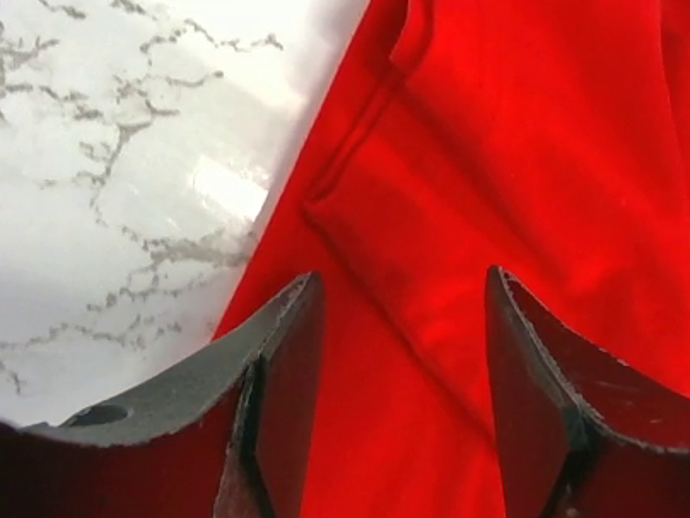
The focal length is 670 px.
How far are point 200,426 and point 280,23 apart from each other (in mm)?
113

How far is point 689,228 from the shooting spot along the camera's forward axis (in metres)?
0.173

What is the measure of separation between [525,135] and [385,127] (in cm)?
3.5

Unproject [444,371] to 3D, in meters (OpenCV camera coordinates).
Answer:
(0.026, 0.029, 0.175)

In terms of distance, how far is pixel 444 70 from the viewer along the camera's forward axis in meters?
0.147

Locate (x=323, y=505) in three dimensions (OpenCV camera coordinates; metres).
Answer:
(-0.005, 0.059, 0.166)

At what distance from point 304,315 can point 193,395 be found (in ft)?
0.131

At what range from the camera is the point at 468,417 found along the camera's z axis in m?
0.181

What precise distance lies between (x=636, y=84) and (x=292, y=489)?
129 mm

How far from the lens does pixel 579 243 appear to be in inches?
6.75

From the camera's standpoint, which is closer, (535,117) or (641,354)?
(535,117)

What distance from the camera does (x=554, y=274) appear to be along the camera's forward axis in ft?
0.583

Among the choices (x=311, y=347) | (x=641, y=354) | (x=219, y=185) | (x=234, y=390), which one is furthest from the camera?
(x=641, y=354)

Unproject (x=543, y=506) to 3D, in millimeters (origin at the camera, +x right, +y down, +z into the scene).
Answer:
(26, 32, 86)

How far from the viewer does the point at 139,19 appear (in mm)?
143

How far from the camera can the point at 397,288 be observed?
0.167 metres

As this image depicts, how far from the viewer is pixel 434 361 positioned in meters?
0.174

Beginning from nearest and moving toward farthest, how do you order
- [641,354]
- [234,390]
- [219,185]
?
[234,390] < [219,185] < [641,354]

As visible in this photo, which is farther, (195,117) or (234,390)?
(195,117)

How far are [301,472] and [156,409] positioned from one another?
51 mm

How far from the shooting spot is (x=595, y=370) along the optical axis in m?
0.090

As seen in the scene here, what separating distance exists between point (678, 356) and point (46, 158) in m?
0.166

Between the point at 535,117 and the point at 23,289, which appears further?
the point at 535,117
